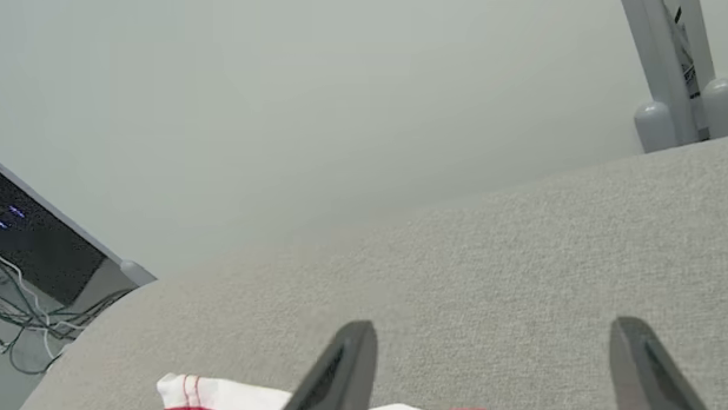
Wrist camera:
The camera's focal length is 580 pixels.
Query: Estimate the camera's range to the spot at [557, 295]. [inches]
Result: 11.7 inches.
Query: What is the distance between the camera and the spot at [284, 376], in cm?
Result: 38.4 centimetres.
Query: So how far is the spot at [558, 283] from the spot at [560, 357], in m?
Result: 0.052 metres.
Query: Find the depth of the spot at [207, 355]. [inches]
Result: 18.6 inches.
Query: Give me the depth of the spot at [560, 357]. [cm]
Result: 26.2 centimetres.
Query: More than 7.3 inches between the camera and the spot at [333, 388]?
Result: No.
